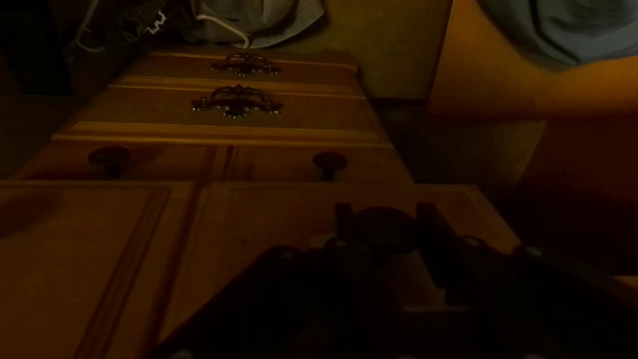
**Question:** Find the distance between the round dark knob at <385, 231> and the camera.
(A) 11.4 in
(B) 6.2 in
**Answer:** (B) 6.2 in

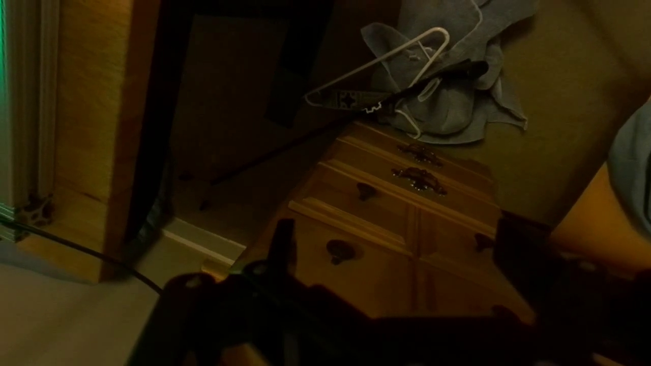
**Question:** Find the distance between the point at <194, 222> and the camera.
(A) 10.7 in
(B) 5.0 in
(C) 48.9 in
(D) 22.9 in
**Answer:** (C) 48.9 in

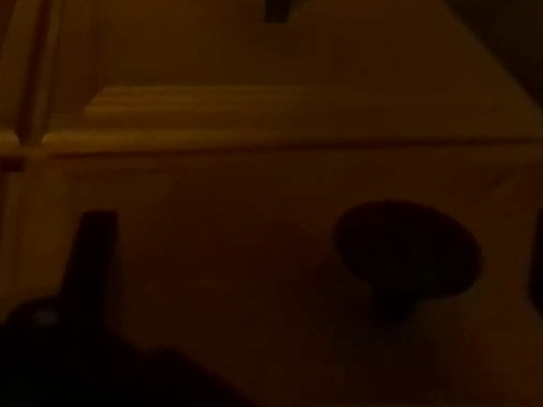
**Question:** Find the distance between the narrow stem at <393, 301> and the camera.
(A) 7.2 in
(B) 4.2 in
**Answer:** (A) 7.2 in

